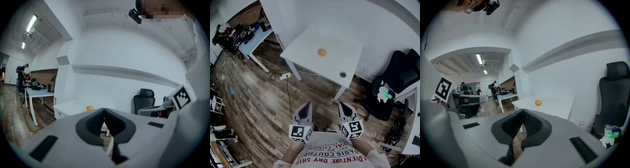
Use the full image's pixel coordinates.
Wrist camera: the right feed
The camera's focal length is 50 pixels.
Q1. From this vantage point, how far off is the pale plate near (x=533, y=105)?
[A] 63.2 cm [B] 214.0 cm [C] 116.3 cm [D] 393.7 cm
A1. [A]

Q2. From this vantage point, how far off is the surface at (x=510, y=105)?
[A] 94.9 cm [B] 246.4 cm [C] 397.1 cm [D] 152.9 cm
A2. [B]

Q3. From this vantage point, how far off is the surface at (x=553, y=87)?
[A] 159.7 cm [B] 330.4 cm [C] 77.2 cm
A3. [C]

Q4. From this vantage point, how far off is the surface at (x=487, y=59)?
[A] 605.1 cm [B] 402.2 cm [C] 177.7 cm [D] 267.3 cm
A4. [D]

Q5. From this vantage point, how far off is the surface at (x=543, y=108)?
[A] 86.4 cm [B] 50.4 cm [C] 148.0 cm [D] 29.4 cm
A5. [B]

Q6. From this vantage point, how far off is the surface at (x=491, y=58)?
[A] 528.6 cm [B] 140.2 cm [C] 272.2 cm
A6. [C]

